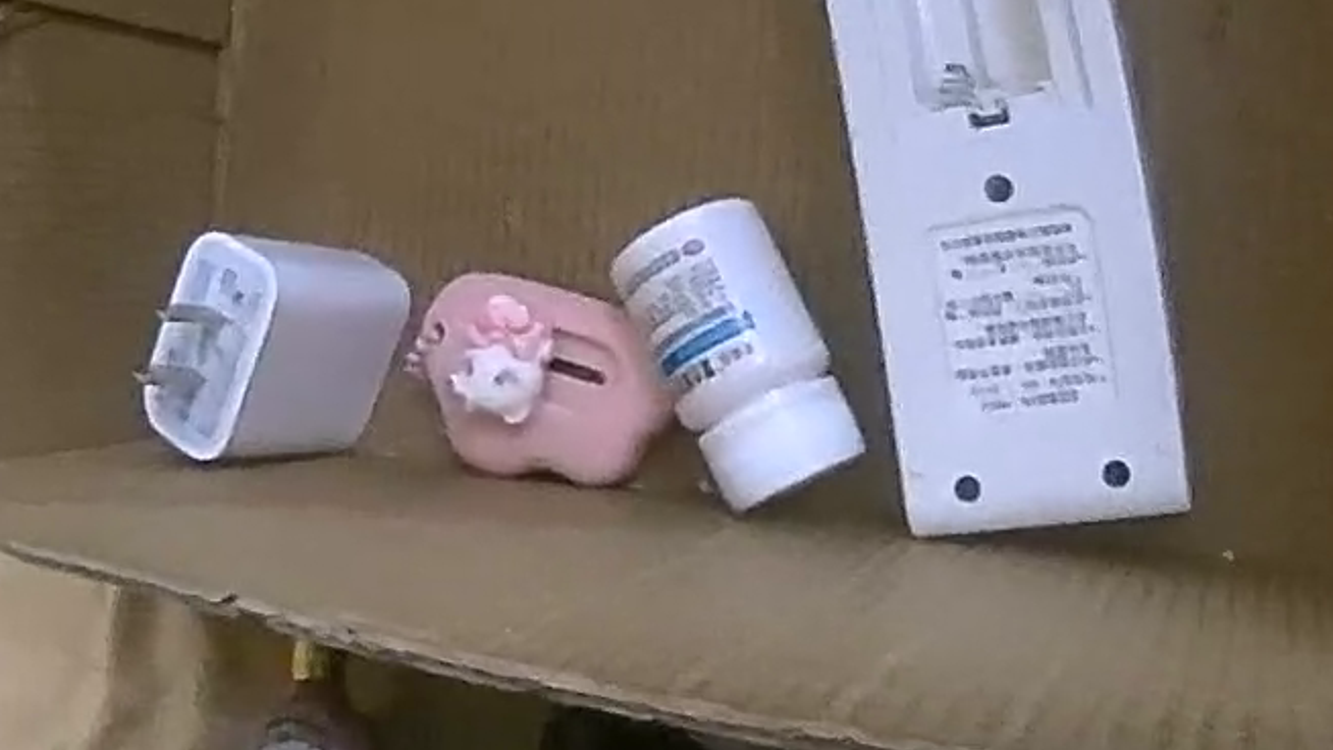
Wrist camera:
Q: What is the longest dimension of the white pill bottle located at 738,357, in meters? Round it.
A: 0.05 meters.
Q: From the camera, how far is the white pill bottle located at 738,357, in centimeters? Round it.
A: 19 centimeters.
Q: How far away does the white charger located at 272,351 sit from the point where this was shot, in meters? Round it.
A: 0.22 meters.
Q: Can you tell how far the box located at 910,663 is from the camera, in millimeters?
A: 132 millimeters.
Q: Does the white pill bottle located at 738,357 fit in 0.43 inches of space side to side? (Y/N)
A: N.
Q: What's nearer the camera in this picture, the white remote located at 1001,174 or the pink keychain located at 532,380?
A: The white remote.
